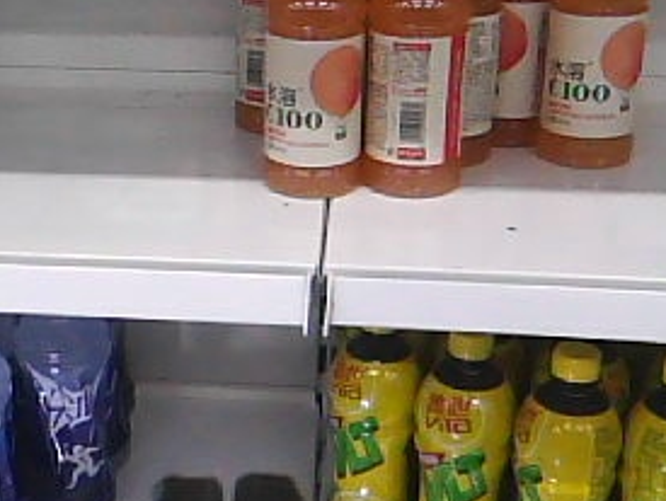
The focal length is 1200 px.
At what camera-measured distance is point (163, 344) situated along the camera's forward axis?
1.10 m

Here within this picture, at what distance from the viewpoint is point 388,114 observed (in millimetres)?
761

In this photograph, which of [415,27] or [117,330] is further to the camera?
[117,330]

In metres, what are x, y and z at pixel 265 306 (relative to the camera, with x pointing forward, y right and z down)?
(0.680, -0.039, 0.032)

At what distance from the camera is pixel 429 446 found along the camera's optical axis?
829mm

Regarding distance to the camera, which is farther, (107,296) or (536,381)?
(536,381)

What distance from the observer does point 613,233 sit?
73.6 cm

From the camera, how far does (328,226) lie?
73.5 centimetres

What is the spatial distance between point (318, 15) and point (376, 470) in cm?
33.4

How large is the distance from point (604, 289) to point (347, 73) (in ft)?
0.68

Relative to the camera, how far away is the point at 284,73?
2.455 feet

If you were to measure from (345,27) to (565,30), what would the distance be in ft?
0.54

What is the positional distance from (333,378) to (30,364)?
222 mm

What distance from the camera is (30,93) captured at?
3.178 ft

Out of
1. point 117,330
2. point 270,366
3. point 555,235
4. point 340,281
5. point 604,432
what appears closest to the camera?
point 340,281

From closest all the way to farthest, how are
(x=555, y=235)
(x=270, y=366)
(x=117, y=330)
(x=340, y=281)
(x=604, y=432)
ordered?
1. (x=340, y=281)
2. (x=555, y=235)
3. (x=604, y=432)
4. (x=117, y=330)
5. (x=270, y=366)

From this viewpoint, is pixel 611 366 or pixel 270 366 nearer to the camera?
pixel 611 366

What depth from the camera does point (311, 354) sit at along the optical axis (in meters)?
1.09

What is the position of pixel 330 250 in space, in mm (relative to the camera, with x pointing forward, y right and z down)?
(705, -2, 0)

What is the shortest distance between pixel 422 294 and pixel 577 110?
0.22 meters

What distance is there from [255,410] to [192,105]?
29.7cm

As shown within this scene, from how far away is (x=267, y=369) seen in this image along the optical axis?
110.6 cm

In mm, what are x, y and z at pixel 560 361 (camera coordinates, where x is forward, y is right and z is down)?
(787, 145, 72)
